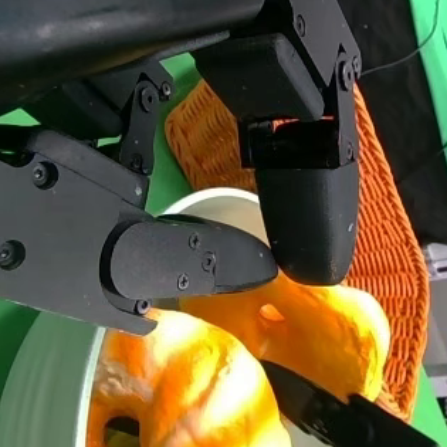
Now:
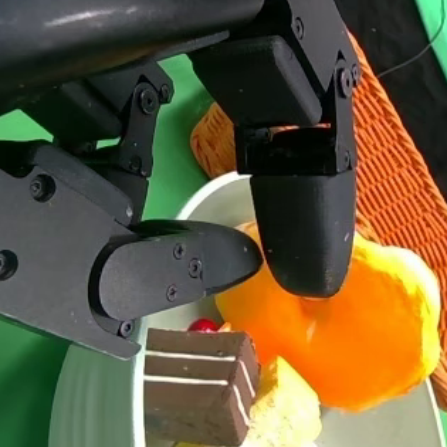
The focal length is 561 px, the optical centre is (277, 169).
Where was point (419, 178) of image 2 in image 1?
[383, 186]
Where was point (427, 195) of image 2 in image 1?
[389, 203]
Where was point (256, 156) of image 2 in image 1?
moved
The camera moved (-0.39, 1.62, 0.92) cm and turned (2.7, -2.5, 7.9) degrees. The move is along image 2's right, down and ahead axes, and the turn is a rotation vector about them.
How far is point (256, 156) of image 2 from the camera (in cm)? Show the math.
In image 1: it moved, so can't triangulate
Depth by eye ≈ 15.2 cm
